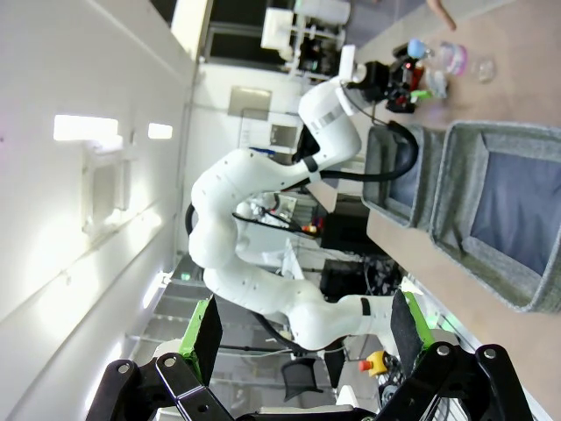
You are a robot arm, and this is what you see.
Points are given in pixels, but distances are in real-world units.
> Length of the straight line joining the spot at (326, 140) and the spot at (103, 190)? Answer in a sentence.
distance from the spot at (326, 140) to the spot at (103, 190) is roughly 2.59 m
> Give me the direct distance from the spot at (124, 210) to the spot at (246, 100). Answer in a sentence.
A string stretched from the spot at (124, 210) to the spot at (246, 100) would measure 2.99 m.
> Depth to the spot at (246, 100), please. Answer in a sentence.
The z-distance from the camera to the spot at (246, 100) is 5.11 m.
